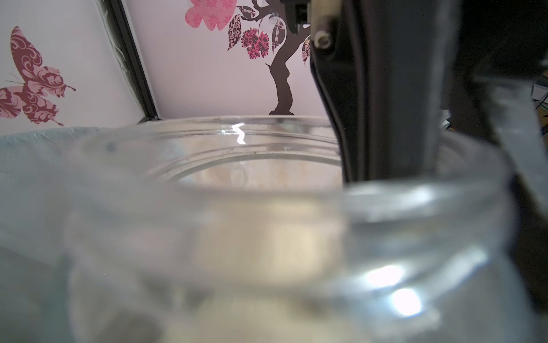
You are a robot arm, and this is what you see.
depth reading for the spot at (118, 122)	62.7 centimetres
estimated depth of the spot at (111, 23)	55.3 centimetres
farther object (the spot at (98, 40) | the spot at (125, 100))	the spot at (125, 100)
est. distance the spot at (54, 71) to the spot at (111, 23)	22.0 centimetres
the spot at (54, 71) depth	43.9 centimetres
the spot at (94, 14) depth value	50.7 centimetres
